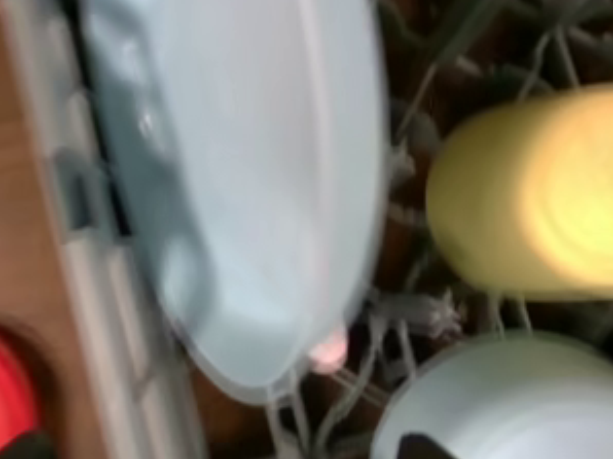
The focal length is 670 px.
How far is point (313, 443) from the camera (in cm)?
28.5
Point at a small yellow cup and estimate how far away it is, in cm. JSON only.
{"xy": [581, 192], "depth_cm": 18.1}
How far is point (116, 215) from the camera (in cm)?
26.2
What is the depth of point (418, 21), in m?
0.313
